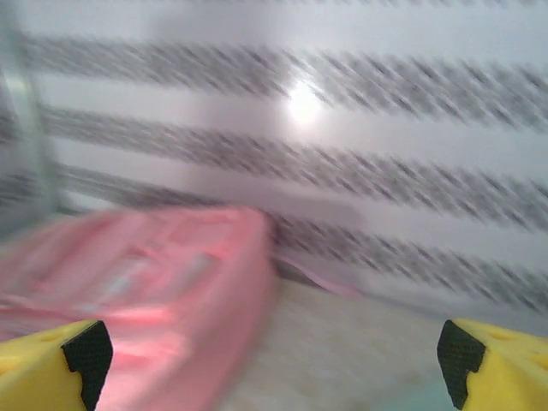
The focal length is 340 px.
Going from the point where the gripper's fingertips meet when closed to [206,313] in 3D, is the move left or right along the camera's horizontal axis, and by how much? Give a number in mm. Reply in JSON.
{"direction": "left", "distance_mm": 75}

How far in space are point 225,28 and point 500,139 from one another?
0.418 m

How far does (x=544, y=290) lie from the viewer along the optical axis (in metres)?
0.491

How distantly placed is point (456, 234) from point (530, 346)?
0.486m

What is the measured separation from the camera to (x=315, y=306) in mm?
553

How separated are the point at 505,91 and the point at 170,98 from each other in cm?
50.5

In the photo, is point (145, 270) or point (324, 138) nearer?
point (145, 270)

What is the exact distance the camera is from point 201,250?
1.540 feet

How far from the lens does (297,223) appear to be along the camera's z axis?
1.978ft

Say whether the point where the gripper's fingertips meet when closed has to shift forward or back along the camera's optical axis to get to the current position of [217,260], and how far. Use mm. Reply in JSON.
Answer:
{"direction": "forward", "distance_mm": 343}

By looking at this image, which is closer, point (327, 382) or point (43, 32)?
point (327, 382)

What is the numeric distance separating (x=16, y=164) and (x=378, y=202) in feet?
2.514

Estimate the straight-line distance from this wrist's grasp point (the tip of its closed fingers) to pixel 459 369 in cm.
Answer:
4.8

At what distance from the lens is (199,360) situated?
0.358m

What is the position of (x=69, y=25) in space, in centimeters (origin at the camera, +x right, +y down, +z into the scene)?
(-37.4, -33.7, 61.0)

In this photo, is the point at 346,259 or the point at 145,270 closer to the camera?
the point at 145,270

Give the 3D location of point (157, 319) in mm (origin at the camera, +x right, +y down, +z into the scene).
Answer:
(-126, 120, 363)

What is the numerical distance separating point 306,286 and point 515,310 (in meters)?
0.329

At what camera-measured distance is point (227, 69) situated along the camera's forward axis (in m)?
0.533

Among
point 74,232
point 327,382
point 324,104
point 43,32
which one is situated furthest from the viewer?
point 43,32

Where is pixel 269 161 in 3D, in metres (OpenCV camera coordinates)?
(-0.008, -0.081, 0.572)

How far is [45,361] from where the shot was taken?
6.9cm

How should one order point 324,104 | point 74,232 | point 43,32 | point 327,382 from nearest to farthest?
point 327,382
point 324,104
point 74,232
point 43,32

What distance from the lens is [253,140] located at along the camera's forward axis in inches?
22.37

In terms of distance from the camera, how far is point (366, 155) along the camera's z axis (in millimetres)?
508

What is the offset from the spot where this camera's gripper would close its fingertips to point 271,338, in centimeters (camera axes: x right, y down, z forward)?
(-0.4, 15.4, 39.8)

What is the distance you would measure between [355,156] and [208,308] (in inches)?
12.14
